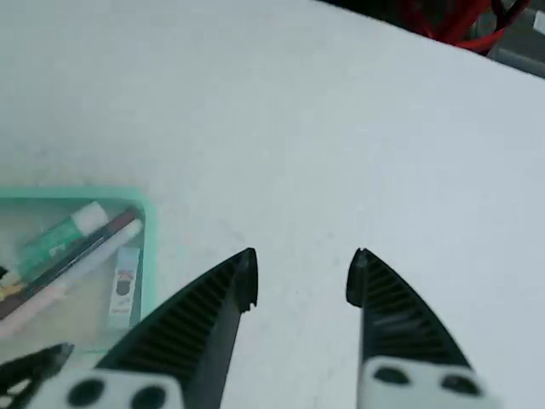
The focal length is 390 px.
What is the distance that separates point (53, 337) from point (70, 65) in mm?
236

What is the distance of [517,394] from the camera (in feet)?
1.11

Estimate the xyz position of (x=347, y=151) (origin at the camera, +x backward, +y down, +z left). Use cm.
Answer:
(-37.2, -4.5, -7.7)

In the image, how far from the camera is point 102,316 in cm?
30.2

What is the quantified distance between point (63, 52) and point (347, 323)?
1.154 feet

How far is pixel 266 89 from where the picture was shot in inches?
14.83

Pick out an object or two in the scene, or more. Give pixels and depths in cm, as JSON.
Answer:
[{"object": "small eraser", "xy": [124, 287], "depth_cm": 31.1}, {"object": "green-and-white tube", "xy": [60, 234], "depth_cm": 31.4}]

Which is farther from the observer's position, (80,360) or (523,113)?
(523,113)

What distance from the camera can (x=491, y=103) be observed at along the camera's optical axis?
0.41 m

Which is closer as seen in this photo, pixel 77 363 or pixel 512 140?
pixel 77 363

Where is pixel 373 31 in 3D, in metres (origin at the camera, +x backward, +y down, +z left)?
(-0.415, -0.178, -0.113)

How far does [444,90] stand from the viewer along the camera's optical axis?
1.344ft

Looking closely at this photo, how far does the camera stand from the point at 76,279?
30.7 centimetres

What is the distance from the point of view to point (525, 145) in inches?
16.07

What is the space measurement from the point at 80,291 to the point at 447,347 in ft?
0.95

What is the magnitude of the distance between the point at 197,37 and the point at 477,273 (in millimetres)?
349

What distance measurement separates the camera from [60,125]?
339 mm

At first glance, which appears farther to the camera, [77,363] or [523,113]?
[523,113]
